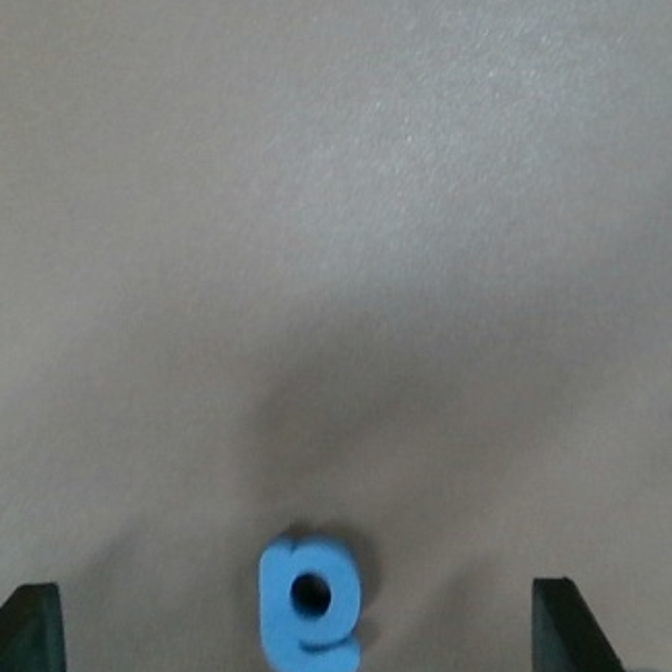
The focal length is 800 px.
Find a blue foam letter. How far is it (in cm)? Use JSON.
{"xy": [313, 650], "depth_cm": 19.0}
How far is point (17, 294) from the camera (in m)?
0.194
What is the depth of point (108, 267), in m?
0.193
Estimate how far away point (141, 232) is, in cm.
19.3
